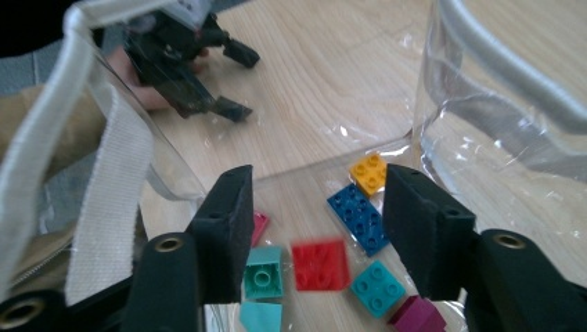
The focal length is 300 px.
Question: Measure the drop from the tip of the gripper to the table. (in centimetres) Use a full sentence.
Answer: To bring its tips level with the table, the hand must descend 17.5 cm.

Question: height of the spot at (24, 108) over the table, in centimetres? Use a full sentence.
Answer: The spot at (24, 108) is 5.6 cm above the table.

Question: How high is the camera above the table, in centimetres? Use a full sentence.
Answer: The camera is 27.9 cm above the table.

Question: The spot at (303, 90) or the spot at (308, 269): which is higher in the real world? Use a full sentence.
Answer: Of the spot at (303, 90) and the spot at (308, 269), the spot at (308, 269) is higher.

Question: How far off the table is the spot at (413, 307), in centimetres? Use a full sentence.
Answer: Measured up from the table, the spot at (413, 307) is at 3.1 cm.

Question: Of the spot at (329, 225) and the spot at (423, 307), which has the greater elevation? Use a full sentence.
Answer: The one that's higher is the spot at (423, 307).

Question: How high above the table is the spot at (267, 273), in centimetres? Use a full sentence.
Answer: The spot at (267, 273) is 2.7 cm above the table.

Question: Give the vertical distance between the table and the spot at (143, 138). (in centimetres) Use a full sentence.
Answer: The spot at (143, 138) is 14.9 cm above the table.

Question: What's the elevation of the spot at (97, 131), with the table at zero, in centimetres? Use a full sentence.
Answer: The spot at (97, 131) is 1.7 cm above the table.

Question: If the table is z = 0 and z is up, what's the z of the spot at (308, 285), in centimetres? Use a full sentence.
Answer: The spot at (308, 285) is 2.0 cm above the table.

